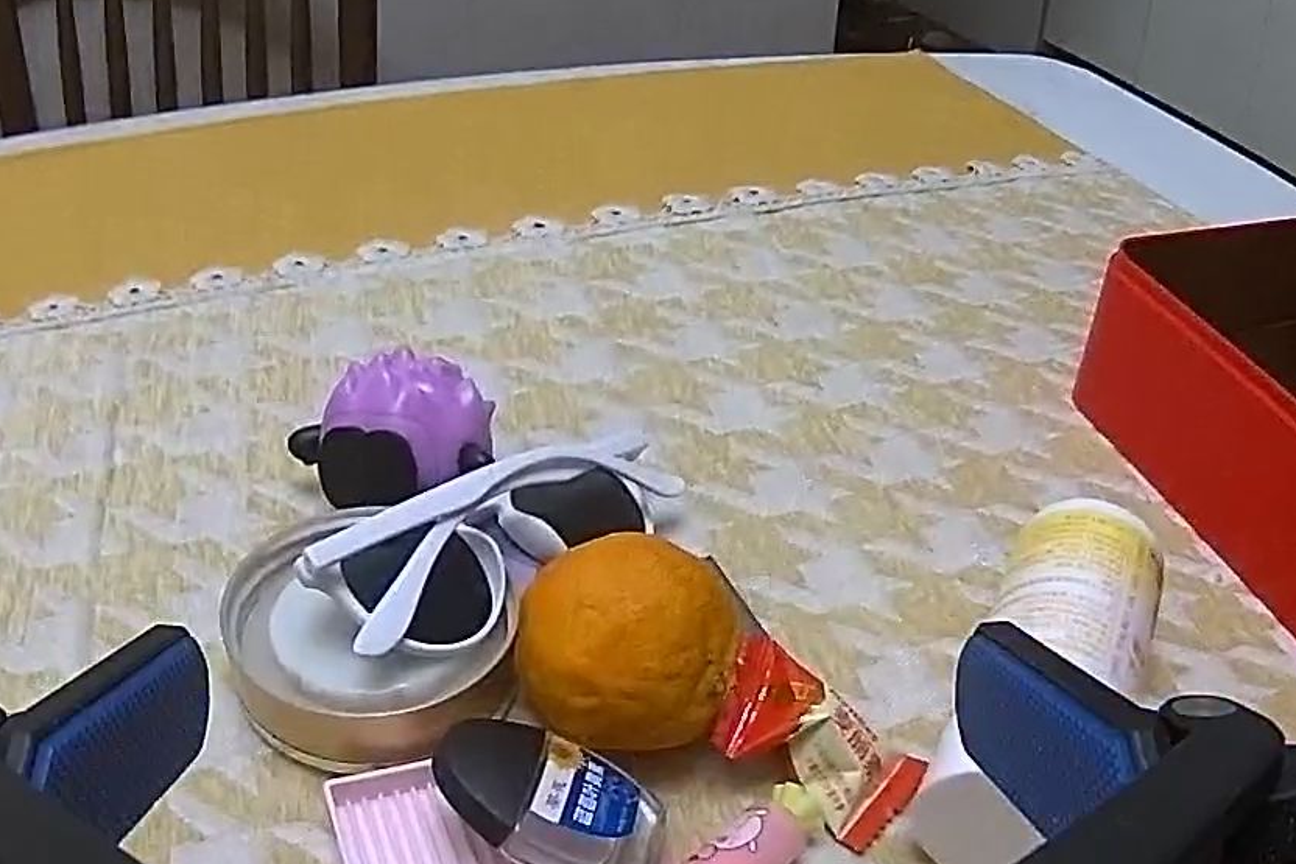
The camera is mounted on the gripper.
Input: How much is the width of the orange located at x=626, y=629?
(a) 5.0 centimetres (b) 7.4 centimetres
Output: a
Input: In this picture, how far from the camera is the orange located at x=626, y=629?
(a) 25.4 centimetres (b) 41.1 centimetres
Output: a
